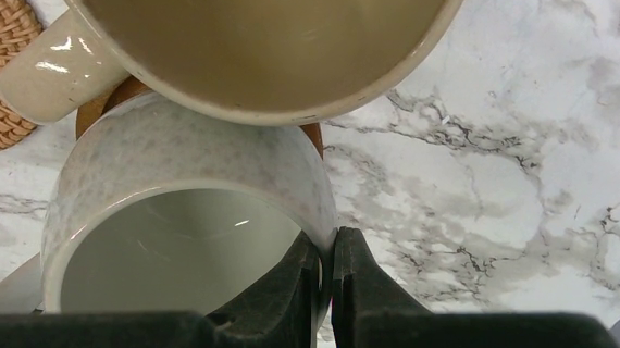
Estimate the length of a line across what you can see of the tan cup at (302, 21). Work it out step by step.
Real size ~ 8.7 cm
Opposite edges: (58, 21), (449, 21)
Size in the image = 449 - 58 = 391 px
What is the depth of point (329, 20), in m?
0.14
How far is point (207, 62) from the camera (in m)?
0.11
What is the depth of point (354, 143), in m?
0.21
